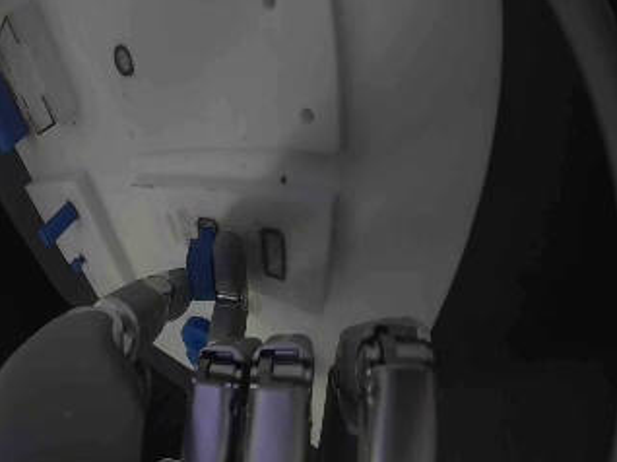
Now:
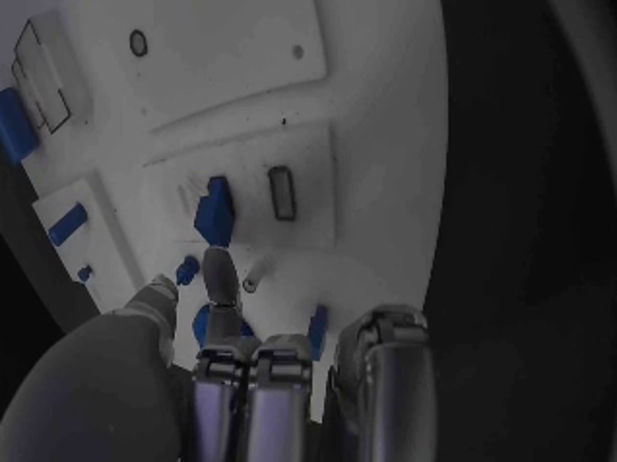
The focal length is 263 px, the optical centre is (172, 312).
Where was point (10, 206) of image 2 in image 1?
[6, 177]
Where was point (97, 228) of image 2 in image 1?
[89, 228]
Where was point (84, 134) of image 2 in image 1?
[73, 134]
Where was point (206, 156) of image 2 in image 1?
[196, 196]
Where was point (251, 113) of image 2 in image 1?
[248, 160]
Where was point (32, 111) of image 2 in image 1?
[19, 102]
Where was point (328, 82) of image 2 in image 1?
[340, 156]
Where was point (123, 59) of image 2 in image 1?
[107, 73]
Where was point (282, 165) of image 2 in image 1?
[275, 228]
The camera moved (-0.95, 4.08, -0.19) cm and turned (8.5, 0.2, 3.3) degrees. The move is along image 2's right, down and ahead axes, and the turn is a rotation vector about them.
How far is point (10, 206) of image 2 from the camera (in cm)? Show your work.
Match in image 1: (6, 177)
Lens distortion: too large to triangulate
Depth: about 42.5 cm
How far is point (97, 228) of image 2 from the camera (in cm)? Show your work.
Match in image 1: (89, 228)
Lens distortion: too large to triangulate
Depth: about 23.8 cm
